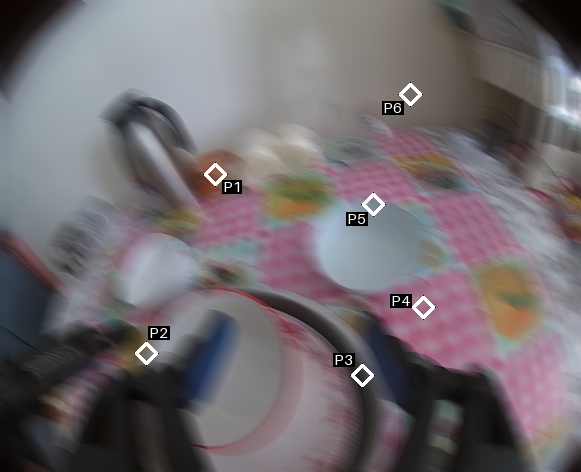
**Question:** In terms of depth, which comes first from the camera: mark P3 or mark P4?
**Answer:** Mark P3

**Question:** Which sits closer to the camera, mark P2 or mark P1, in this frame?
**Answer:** Mark P2

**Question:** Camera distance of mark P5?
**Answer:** Roughly 0.235 metres

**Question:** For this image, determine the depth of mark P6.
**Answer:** Roughly 0.384 metres

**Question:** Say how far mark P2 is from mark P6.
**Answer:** Roughly 0.694 metres

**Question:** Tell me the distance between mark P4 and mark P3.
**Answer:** Roughly 0.115 metres

